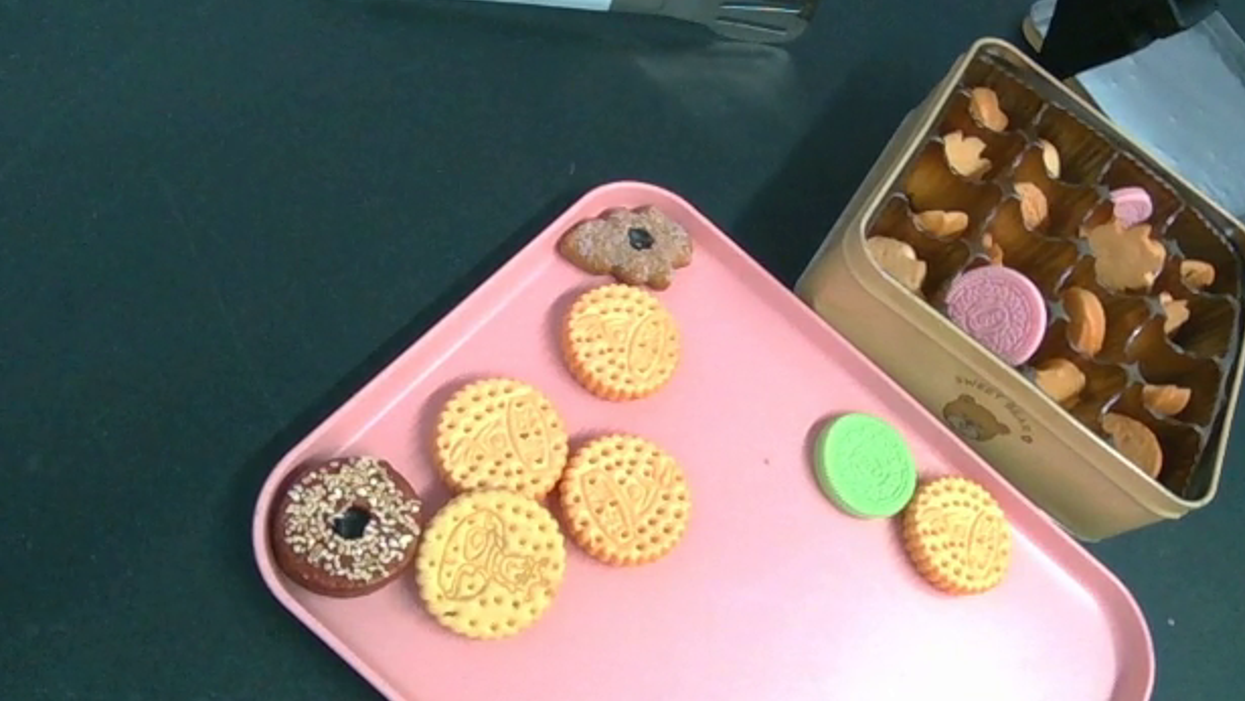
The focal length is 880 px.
If the robot picked up the brown flower-shaped cookie seen at (x=628, y=246), it would carry it to the plain orange cookie seen at (x=956, y=533) by moving it to the right in the frame.
If the plain orange cookie seen at (x=956, y=533) were picked up and set down at the pink tray seen at (x=741, y=675), it would have traveled across the image to the left.
The answer for where the plain orange cookie seen at (x=956, y=533) is vertically in the image relative to the brown flower-shaped cookie seen at (x=628, y=246) is down.
Vertical direction of the brown flower-shaped cookie seen at (x=628, y=246) from the pink tray seen at (x=741, y=675) in the frame: up
